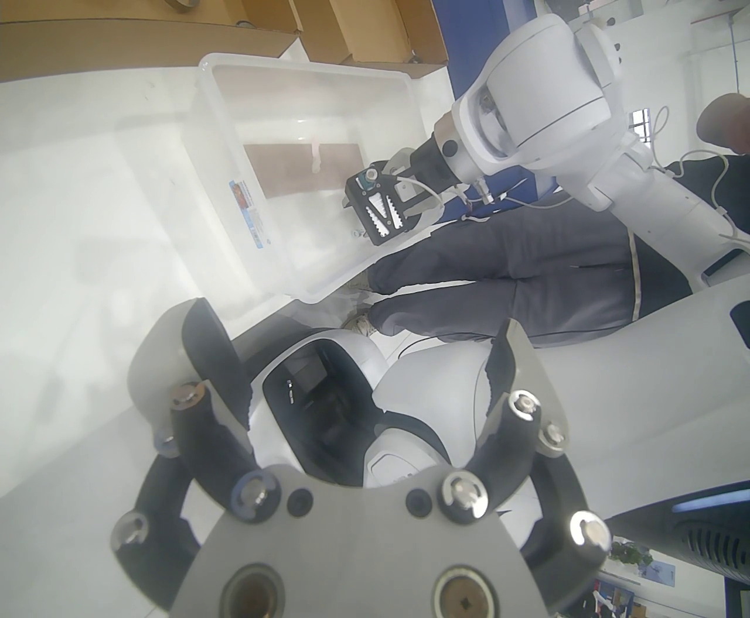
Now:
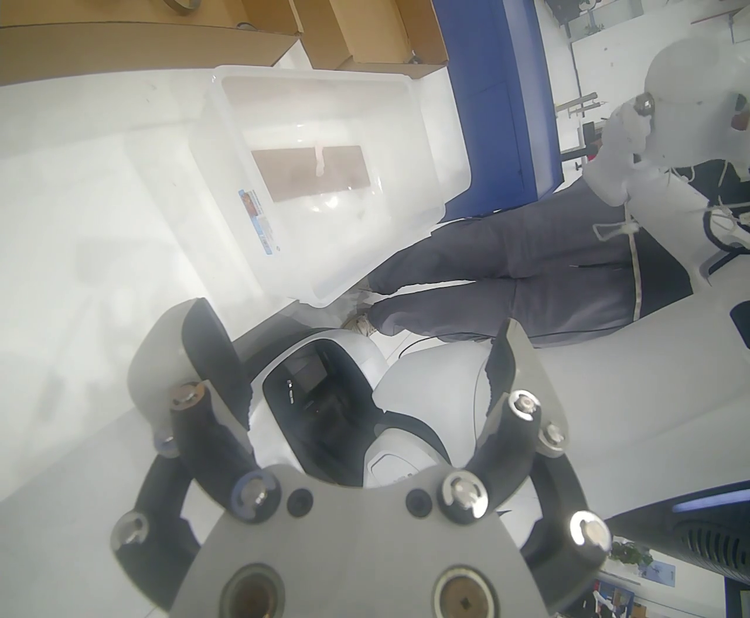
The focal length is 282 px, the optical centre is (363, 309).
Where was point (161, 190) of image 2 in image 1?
[160, 189]
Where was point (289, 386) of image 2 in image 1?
[289, 386]
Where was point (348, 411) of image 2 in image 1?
[348, 411]
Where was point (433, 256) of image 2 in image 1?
[433, 256]
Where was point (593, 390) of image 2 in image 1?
[594, 390]
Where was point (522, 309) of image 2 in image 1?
[523, 309]
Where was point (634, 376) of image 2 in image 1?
[635, 376]
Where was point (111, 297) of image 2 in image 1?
[110, 297]
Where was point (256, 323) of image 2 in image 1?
[255, 323]
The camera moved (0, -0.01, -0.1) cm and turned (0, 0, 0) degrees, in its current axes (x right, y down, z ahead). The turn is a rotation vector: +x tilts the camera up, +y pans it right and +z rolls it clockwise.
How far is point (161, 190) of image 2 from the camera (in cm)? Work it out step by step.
In image 1: (160, 189)
Lens distortion: too large to triangulate
Estimated depth ≈ 24.6 cm
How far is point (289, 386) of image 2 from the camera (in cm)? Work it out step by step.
In image 1: (289, 386)
Lens distortion: small
Without the rotation = (289, 386) rotated by (0, 0, 0) degrees = (289, 386)
Parallax in x = 289 - 289 = 0 px, too small to triangulate
Estimated depth ≈ 79.6 cm
